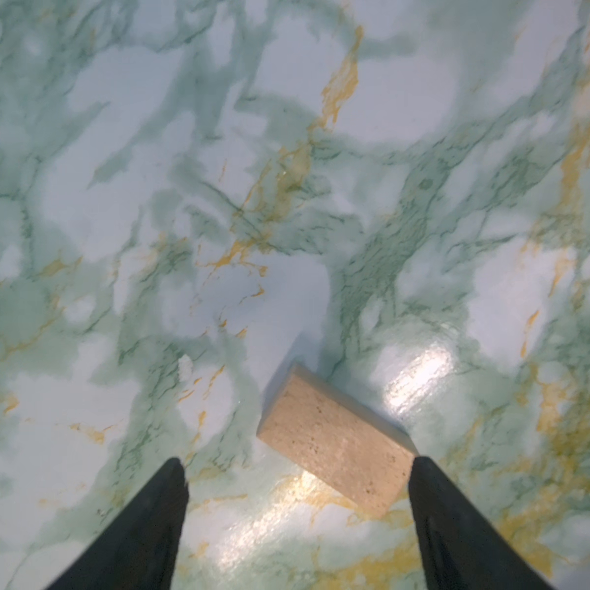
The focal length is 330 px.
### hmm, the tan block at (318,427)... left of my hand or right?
With respect to the fingers, the tan block at (318,427) is located on the right.

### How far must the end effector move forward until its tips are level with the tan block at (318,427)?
Ignoring sideways offset, the tan block at (318,427) is ahead of the fingertips along the tool axis by 1.2 in.

